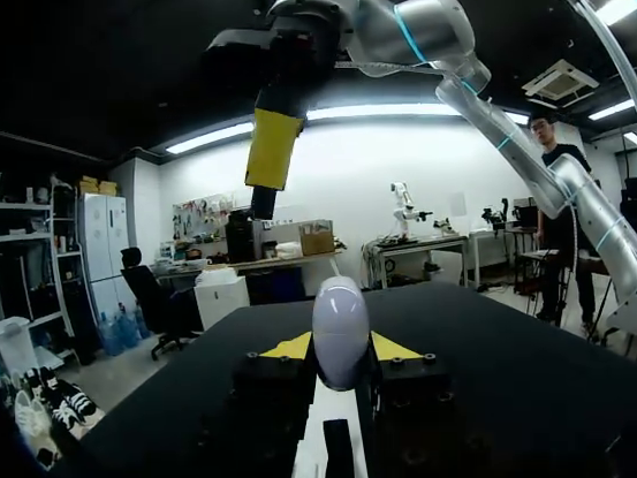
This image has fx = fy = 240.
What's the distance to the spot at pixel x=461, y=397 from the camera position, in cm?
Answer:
It's roughly 19.4 cm from the lens.
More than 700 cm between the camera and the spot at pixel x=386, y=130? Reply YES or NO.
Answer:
NO
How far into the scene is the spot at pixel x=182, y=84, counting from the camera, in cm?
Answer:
Depth: 251.9 cm.
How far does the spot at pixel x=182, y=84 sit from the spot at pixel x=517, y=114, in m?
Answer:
roughly 5.012 m
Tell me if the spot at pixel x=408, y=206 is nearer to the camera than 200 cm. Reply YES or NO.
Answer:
NO
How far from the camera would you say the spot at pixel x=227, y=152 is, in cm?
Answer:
Estimated at 328.2 cm.
